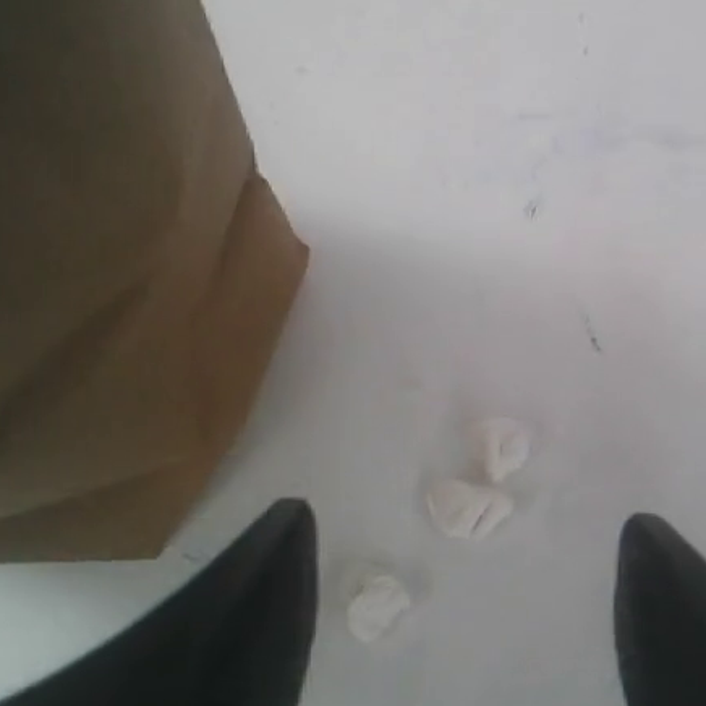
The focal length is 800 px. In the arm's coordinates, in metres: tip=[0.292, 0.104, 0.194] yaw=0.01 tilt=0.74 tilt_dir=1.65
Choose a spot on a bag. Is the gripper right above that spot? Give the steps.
Bag: at (86, 290)
Where the gripper would land: (489, 635)
Error right in the picture ≈ -0.094 m
Error up in the picture ≈ 0.070 m
Picture right, in the arm's axes = (cos(yaw), sin(yaw)) = (cos(0.01), sin(0.01)) = (1.000, 0.010)
Picture up, in the arm's axes = (-sin(yaw), cos(yaw)) = (-0.010, 1.000)
Move = error right × picture right + error up × picture up = -0.094 × (1.000, 0.010) + 0.070 × (-0.010, 1.000) = (-0.095, 0.069) m
New position = tip + move = (0.292, 0.104) + (-0.095, 0.069) = (0.197, 0.173) m
Distance to move = √((-0.095)² + 0.069²) = 0.117 m
Lined up (within 0.02 m)? 0.117 ≥ 0.02, so no
